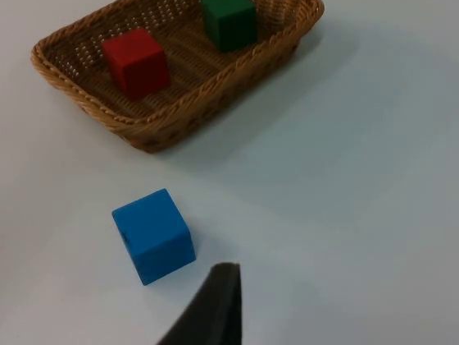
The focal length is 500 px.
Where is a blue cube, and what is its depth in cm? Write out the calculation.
Position in the image: (152, 226)
Endpoints: (139, 199), (172, 271)
Span in the image = √((172 - 139)² + (271 - 199)²) = 79 px
Real span ≈ 6.6 cm
Distance from the camera = focal length · real span / span in the image = 500 · 6.6 / 79 = 41.8 cm
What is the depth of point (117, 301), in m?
0.412
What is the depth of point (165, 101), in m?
0.550
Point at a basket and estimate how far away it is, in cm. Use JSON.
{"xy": [86, 73], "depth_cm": 57.4}
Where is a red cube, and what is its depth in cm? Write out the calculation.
Position in the image: (135, 57)
Endpoints: (126, 33), (148, 94)
Span in the image = √((148 - 126)² + (94 - 33)²) = 65 px
Real span ≈ 6.8 cm
Distance from the camera = focal length · real span / span in the image = 500 · 6.8 / 65 = 52.3 cm
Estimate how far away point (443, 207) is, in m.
0.467
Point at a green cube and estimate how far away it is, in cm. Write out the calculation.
Position in the image: (228, 10)
Endpoints: (205, 25), (255, 13)
Span in the image = √((255 - 205)² + (25 - 13)²) = 51 px
Real span ≈ 6.4 cm
Distance from the camera = focal length · real span / span in the image = 500 · 6.4 / 51 = 62.7 cm
